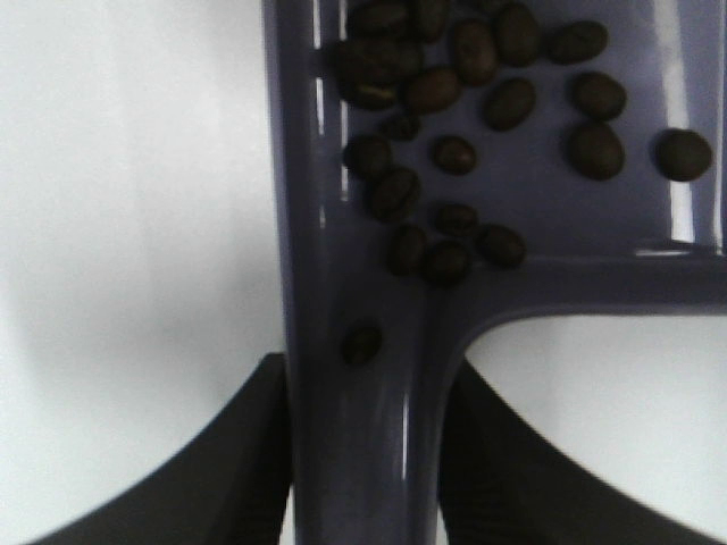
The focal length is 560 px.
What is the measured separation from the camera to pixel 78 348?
124mm

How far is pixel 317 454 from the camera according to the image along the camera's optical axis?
0.126 meters

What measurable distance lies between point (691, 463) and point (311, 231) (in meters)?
0.105

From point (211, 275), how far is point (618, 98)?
89 mm

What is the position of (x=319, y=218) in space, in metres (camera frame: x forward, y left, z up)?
(0.115, 0.009, 0.006)

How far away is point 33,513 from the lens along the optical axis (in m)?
0.137

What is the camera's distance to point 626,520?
0.064 m

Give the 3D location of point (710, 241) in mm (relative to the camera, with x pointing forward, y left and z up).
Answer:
(122, -75, 1)

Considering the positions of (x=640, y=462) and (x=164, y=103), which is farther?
(x=640, y=462)

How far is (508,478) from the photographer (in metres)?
0.074

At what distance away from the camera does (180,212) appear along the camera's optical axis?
114 mm

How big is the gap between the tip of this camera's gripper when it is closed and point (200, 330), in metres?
0.038

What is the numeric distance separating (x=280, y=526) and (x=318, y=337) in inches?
1.44

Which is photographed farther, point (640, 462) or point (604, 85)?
point (640, 462)

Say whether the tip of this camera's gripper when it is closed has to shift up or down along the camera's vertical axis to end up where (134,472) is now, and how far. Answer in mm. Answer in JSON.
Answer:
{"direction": "down", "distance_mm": 22}

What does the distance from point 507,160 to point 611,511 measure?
0.224 feet

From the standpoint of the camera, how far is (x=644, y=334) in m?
0.123

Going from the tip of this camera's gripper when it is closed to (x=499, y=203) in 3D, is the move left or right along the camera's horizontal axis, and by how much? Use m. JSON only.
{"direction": "right", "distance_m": 0.029}

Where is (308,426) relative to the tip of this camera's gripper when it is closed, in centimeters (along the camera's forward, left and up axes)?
(0.4, 1.2, -0.8)

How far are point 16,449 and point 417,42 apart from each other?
12.7 cm

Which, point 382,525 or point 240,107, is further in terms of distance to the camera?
point 382,525

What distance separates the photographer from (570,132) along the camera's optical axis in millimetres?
113

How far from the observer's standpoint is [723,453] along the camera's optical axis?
0.437 ft

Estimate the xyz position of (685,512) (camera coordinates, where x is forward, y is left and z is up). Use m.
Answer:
(0.138, -0.079, -0.065)

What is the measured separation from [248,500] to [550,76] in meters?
0.092
